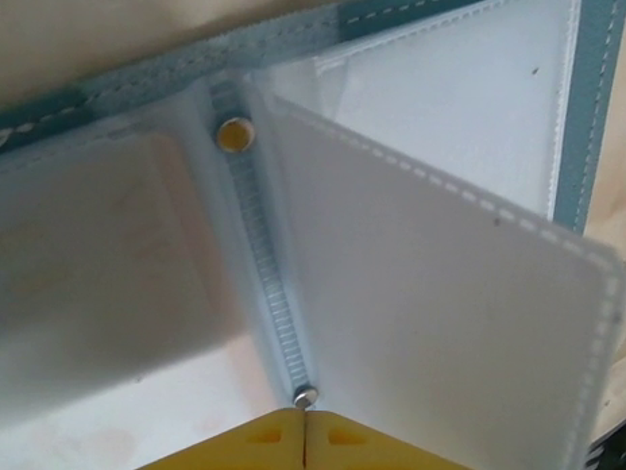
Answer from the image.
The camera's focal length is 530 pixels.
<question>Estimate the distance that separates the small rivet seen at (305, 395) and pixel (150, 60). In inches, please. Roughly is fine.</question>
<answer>approximately 3 in</answer>
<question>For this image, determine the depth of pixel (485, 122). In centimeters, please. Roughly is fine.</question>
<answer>approximately 11 cm</answer>
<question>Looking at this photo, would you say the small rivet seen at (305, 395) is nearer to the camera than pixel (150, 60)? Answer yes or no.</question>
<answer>no</answer>
